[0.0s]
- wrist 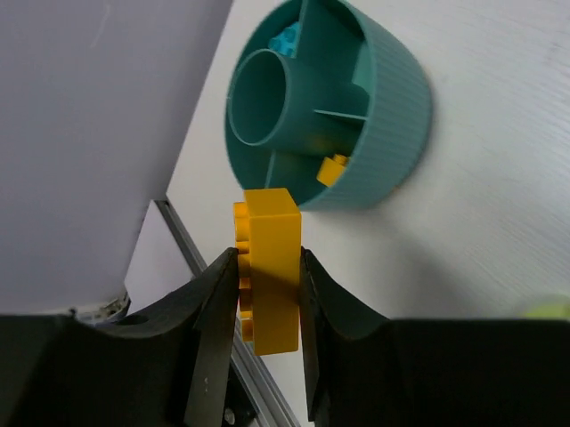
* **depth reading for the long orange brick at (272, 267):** 13.1 centimeters.
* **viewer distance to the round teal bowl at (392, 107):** 20.5 centimeters.
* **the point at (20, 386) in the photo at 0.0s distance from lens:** 3.0 centimeters.
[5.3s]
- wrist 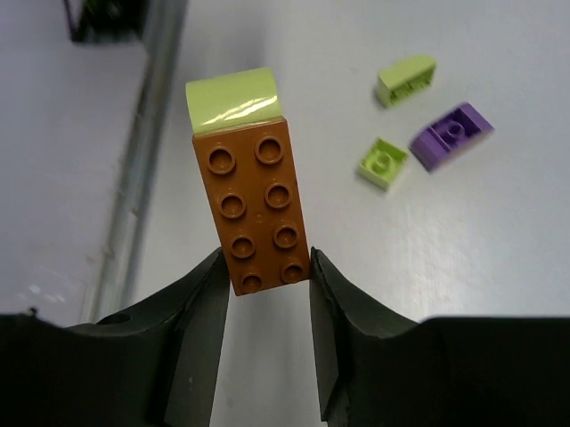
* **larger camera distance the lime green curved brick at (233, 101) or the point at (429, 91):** The point at (429, 91).
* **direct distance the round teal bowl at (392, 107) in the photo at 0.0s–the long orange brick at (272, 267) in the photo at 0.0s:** 13.1 centimeters.
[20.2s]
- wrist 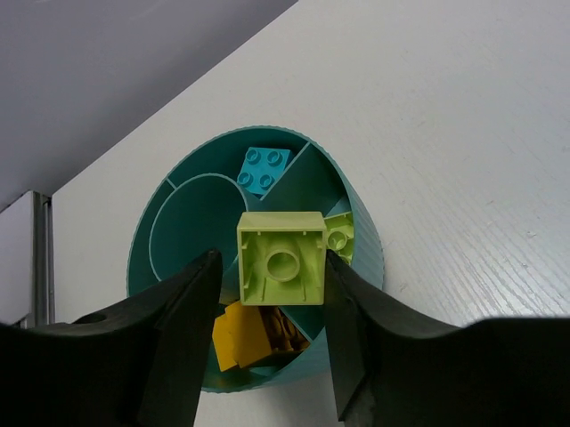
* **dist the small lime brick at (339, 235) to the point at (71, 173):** 45.6 centimeters.
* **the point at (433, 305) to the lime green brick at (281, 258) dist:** 13.3 centimeters.
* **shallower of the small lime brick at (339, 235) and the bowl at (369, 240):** The bowl.
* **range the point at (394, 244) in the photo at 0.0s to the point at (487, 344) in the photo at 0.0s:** 26.4 centimeters.
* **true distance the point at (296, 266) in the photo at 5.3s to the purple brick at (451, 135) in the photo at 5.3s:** 22.6 centimeters.
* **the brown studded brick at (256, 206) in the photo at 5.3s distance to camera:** 12.5 centimeters.
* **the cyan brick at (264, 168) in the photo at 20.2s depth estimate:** 21.7 centimeters.
